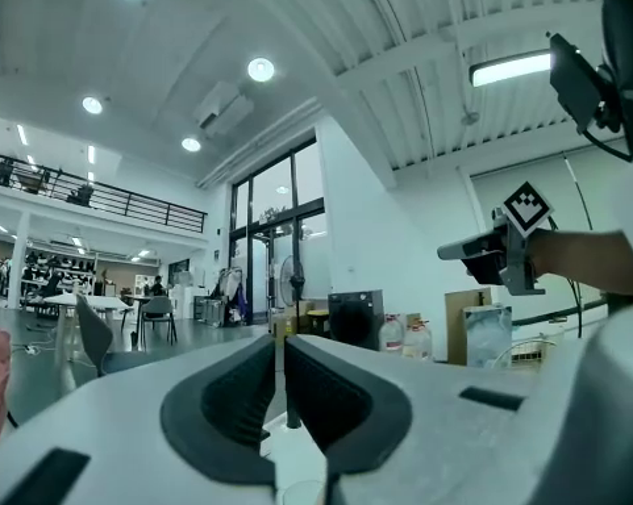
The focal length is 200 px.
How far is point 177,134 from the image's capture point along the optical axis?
14.917 feet

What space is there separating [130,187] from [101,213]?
131.1 centimetres

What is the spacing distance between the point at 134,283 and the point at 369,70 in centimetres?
819.7

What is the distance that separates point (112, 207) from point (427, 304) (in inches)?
289.63

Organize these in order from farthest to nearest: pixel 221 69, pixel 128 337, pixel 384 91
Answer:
pixel 221 69 > pixel 128 337 > pixel 384 91

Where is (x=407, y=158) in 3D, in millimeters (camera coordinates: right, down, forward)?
(1384, -1360, 2721)

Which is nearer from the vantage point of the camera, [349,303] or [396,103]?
[396,103]

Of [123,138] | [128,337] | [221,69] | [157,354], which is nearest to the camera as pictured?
[157,354]

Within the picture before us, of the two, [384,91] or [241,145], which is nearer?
[384,91]

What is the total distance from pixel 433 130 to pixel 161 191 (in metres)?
6.872

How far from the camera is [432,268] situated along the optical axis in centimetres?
265.7

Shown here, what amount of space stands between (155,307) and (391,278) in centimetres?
348.8

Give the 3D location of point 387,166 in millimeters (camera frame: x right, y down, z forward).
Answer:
(1003, -1159, 2578)

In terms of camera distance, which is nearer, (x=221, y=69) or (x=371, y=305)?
(x=371, y=305)

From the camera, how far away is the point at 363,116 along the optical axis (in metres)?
1.713

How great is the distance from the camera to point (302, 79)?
1155 millimetres

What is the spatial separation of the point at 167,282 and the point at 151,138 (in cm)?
510.5

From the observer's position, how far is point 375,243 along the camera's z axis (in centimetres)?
311.5

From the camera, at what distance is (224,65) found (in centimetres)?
309.1

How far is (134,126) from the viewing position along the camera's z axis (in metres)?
3.713

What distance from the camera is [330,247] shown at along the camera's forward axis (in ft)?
11.481

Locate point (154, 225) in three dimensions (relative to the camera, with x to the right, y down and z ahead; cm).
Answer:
(-446.2, -71.7, 435.7)

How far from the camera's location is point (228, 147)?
5.513m
